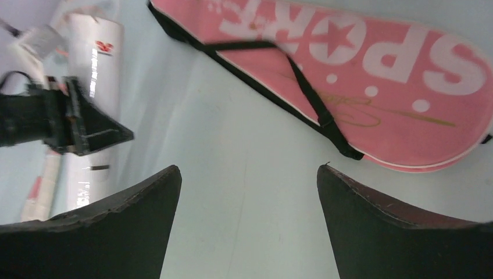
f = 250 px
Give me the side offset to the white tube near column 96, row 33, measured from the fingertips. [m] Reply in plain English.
Seen from the wrist camera, the white tube near column 96, row 33 is offset from the fingertips by 0.201 m to the left.
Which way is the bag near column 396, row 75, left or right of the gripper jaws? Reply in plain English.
The bag near column 396, row 75 lies to the gripper's right.
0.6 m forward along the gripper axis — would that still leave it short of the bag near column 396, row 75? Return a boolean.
False
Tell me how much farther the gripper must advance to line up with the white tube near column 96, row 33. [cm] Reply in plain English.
Measured along the approach axis, the fingertips are short of the white tube near column 96, row 33 by 23.8 cm.
